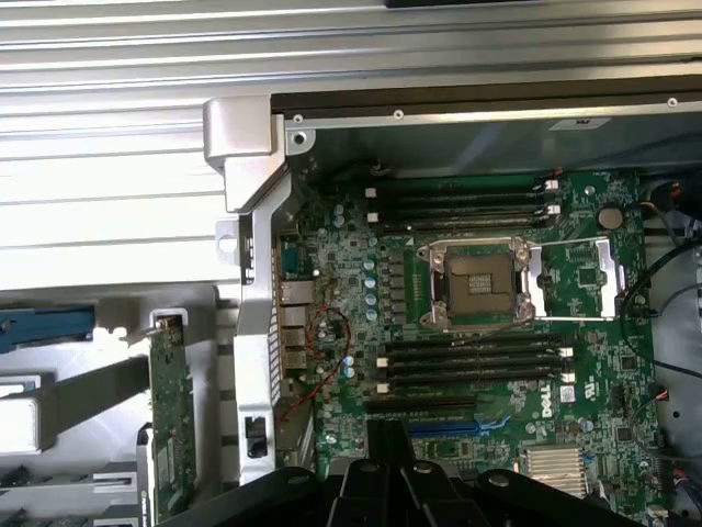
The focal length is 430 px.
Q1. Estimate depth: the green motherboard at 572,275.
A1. 0.363 m

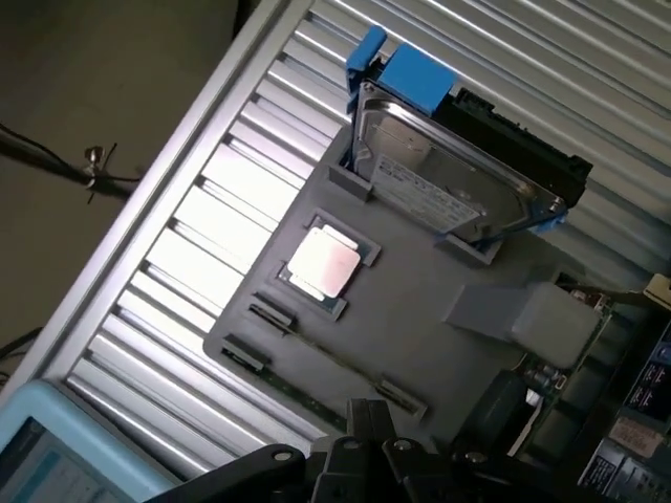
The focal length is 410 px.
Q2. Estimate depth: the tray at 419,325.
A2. 0.307 m

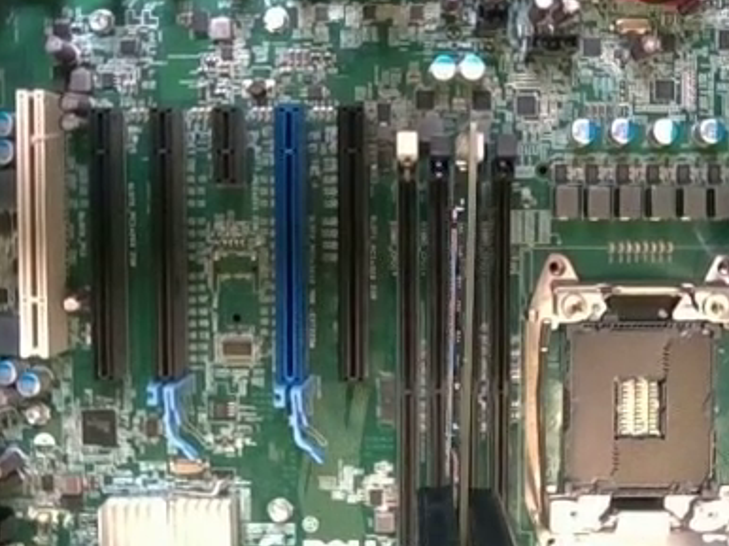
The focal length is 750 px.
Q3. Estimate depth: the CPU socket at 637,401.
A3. 0.248 m

